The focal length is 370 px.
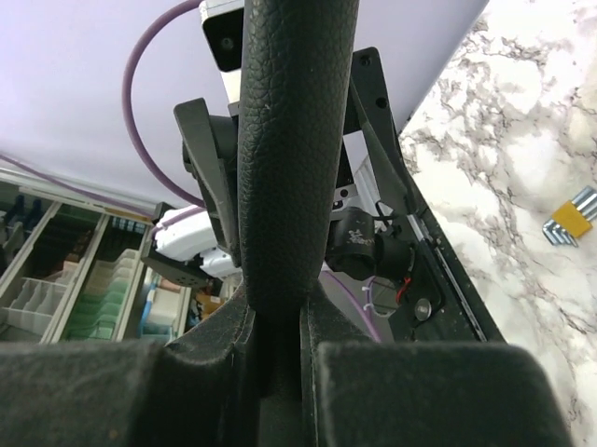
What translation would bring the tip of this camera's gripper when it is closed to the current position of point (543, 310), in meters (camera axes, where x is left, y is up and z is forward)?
(-0.242, -0.063, 0.204)

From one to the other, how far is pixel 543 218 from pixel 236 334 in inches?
15.55

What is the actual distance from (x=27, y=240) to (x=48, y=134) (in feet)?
6.27

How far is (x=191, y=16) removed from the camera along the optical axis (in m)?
0.55

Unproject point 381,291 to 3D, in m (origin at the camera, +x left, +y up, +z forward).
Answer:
(-0.133, -0.109, 0.608)

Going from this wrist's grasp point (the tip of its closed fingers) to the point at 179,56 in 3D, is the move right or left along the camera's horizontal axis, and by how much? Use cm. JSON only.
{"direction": "left", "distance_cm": 19.1}

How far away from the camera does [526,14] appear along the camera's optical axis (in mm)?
466

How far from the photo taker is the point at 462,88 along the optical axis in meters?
0.55

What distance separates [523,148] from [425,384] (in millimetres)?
473

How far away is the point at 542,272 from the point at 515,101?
0.22 m

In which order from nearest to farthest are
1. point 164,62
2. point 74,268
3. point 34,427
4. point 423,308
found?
point 34,427 → point 423,308 → point 164,62 → point 74,268

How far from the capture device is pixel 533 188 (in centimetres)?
39.7

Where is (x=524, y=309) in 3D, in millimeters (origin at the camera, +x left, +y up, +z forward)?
(-229, -86, 371)

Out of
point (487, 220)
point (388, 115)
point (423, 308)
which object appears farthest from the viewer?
point (423, 308)

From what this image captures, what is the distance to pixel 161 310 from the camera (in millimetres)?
2208

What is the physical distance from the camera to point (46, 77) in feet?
1.94

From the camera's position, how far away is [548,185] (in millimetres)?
380

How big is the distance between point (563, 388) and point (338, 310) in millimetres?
66

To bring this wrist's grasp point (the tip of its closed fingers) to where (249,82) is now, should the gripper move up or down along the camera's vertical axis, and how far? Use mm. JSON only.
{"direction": "up", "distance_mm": 49}

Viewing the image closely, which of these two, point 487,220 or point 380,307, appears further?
point 380,307

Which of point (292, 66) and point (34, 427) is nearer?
point (34, 427)

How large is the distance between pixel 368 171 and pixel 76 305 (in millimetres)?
2008

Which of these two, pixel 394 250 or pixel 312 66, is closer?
pixel 312 66

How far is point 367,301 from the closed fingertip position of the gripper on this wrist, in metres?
0.50

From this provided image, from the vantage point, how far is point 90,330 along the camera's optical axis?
2.02 meters

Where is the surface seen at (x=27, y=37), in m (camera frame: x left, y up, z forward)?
(0.418, 0.287, 0.553)

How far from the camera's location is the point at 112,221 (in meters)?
2.60
